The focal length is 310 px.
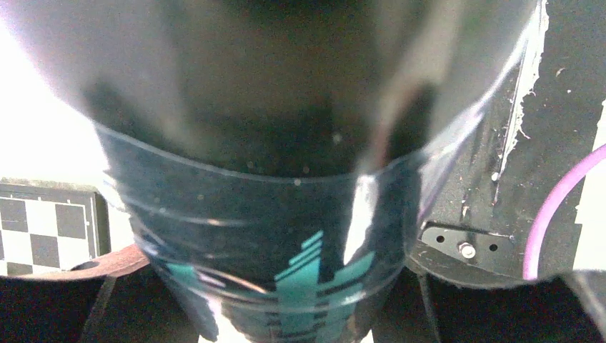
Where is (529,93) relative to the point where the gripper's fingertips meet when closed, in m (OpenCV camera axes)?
(0.174, -0.076, 0.076)

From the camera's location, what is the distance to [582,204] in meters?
0.23

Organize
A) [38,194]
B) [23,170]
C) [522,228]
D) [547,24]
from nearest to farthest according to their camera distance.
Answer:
[547,24], [522,228], [38,194], [23,170]

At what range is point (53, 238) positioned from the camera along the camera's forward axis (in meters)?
0.32

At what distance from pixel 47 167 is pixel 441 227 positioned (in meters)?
0.40

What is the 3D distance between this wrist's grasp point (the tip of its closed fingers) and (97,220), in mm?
255

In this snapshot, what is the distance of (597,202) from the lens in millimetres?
228

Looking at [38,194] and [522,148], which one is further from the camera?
[38,194]

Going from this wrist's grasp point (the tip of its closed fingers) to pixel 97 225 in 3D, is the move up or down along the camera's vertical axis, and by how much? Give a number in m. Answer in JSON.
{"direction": "down", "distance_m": 0.035}

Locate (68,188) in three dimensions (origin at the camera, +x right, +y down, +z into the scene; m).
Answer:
(-0.247, 0.016, 0.323)

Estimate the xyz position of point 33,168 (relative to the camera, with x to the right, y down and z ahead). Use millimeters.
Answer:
(-292, -5, 331)

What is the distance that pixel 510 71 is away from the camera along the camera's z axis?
0.23m

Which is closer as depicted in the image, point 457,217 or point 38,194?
point 457,217

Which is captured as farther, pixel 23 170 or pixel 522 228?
pixel 23 170

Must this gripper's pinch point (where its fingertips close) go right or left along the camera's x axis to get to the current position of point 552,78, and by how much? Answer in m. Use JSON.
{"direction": "right", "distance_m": 0.187}

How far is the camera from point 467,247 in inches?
9.78

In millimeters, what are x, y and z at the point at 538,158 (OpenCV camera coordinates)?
(179, -11, 231)

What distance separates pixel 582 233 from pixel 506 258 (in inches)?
2.24

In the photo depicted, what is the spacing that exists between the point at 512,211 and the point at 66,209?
0.41 metres

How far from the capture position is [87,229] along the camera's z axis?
12.03 inches

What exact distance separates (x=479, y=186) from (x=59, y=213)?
15.49 inches

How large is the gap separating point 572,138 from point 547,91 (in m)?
0.04

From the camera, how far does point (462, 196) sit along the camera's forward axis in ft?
0.82

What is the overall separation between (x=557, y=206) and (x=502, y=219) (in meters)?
0.04

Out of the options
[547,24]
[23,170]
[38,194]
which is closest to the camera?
[547,24]

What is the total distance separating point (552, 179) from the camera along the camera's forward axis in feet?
0.76

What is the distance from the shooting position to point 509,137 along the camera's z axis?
0.766 feet
